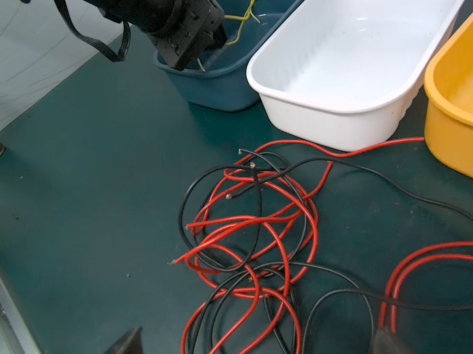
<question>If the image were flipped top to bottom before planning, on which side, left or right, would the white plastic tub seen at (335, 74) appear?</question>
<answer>Right</answer>
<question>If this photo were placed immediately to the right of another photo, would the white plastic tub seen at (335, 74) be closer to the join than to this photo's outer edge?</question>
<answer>No</answer>
